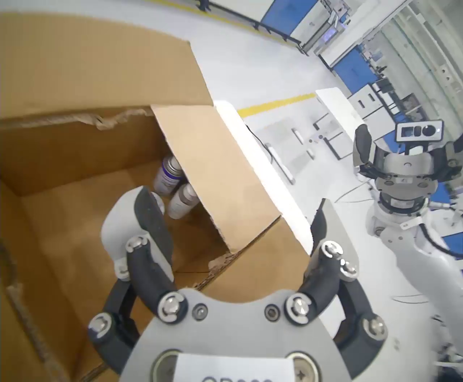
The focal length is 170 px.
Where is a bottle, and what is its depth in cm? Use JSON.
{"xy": [185, 198], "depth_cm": 27.2}
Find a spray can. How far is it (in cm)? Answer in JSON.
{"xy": [169, 174], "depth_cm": 28.0}
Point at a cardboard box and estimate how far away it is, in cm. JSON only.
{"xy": [82, 137], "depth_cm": 20.3}
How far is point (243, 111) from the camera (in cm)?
179.7
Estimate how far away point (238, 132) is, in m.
0.581
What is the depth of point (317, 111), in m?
3.109
